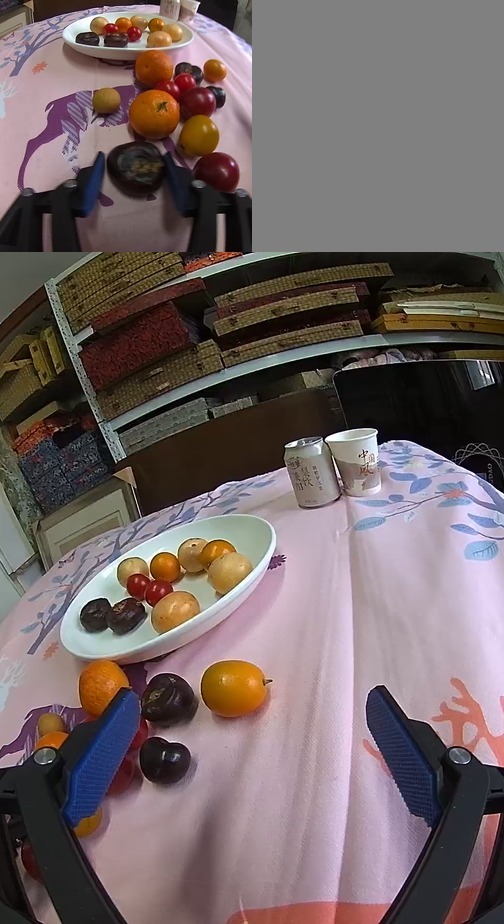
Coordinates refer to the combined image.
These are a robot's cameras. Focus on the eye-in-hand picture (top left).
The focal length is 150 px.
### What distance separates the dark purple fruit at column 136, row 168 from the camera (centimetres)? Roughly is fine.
10 centimetres

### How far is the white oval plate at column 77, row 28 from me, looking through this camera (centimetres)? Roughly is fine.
26 centimetres

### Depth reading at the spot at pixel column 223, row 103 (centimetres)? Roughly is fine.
15 centimetres

